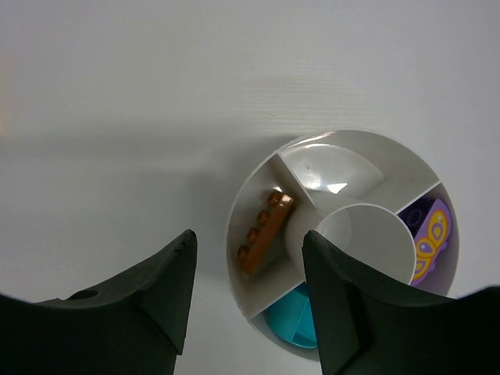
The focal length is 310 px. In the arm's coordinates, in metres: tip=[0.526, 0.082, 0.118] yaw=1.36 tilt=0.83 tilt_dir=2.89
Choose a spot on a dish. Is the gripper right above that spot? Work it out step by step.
Dish: pixel (344, 168)
Where the gripper would land: (245, 216)
Gap right in the image ≈ 0.083 m
Gap up in the image ≈ 0.039 m
Image right, in the arm's axes = (cos(yaw), sin(yaw)) = (cos(1.36), sin(1.36)) = (0.209, 0.978)
Image up, in the arm's axes = (-sin(yaw), cos(yaw)) = (-0.978, 0.209)
Move = gap right × image right + gap up × image up = 0.083 × (0.209, 0.978) + 0.039 × (-0.978, 0.209) = (-0.021, 0.089) m
Goal = tip + move = (0.526, 0.082) + (-0.021, 0.089) = (0.505, 0.171) m
Length of the move = √((-0.021)² + 0.089²) = 0.091 m
Lined up (within 0.02 m)? 0.091 ≥ 0.02, so no
